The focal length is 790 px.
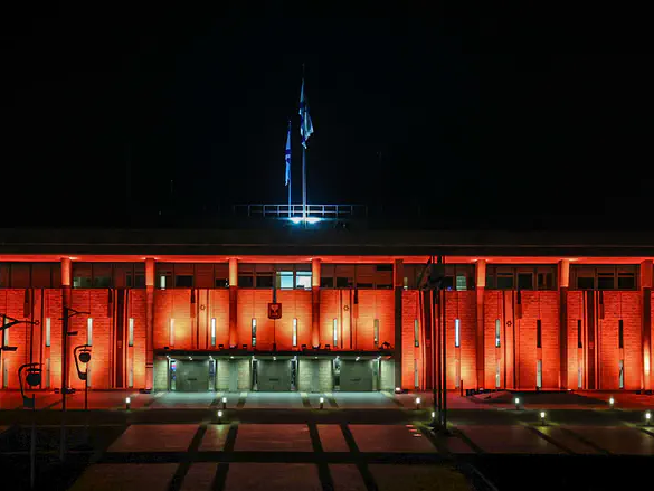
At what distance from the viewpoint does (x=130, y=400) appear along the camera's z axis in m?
42.5

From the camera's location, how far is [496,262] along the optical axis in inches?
2000

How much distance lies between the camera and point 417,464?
27678mm

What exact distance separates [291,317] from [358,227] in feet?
23.6

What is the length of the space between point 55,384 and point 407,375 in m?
22.0

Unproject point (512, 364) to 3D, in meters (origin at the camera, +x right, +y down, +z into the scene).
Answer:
(11.83, 7.56, 50.49)

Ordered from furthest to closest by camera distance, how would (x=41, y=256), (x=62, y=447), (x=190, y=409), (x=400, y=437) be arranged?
(x=41, y=256) → (x=190, y=409) → (x=400, y=437) → (x=62, y=447)

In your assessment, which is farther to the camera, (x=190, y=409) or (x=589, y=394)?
(x=589, y=394)

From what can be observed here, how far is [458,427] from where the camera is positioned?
35.7 m

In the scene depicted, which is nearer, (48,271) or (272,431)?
(272,431)

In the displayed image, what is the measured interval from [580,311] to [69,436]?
109ft

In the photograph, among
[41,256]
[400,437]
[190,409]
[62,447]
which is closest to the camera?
[62,447]

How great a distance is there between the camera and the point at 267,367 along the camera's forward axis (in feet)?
160

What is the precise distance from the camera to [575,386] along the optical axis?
50648 mm

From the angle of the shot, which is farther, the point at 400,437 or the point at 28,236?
the point at 28,236

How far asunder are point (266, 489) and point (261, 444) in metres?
7.19

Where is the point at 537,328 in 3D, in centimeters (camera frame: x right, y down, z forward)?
(1347, 531, 5078)

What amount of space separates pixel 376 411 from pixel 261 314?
12.5 metres

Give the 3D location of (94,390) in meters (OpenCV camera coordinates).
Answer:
(-14.47, 9.05, 48.63)

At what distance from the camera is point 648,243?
4802 cm

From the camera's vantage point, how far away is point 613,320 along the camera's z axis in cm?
5080

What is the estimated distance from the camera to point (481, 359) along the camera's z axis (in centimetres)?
4943

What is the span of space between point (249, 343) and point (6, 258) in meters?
16.1
